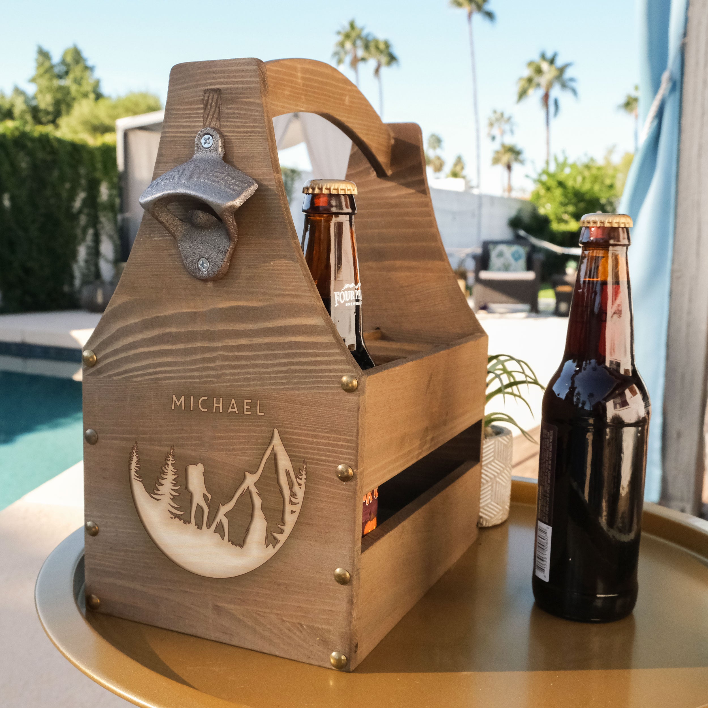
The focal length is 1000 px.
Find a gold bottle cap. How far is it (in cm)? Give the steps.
Position in the image: (607, 219)
Endpoints: (580, 219), (631, 221)
Size in pixels = √((631 - 580)² + (221 - 219)²) = 51 px
Physical size ≈ 3.0 cm
Depth = focal length × physical size / size in pixels = 1000 × 3.0 / 51 = 58.8 cm
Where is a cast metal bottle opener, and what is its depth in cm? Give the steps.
Position in the image: (210, 191)
Endpoints: (202, 129), (202, 279)
Size in pixels = 279 - 129 = 150 px
Physical size ≈ 8.3 cm
Depth = focal length × physical size / size in pixels = 1000 × 8.3 / 150 = 55.3 cm
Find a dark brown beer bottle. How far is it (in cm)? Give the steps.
Position in the image: (595, 443)
Endpoints: (583, 619), (606, 214)
Size in pixels = √((606 - 583)² + (619 - 214)²) = 406 px
Physical size ≈ 24.7 cm
Depth = focal length × physical size / size in pixels = 1000 × 24.7 / 406 = 60.8 cm
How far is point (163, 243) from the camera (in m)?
0.576
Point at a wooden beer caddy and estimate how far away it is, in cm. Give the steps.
Position in the image: (283, 394)
Endpoints: (266, 649), (300, 63)
Size in pixels = √((300 - 266)² + (649 - 63)²) = 587 px
Physical size ≈ 34.1 cm
Depth = focal length × physical size / size in pixels = 1000 × 34.1 / 587 = 58.1 cm
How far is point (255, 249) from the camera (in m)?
0.555
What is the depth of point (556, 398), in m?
0.616
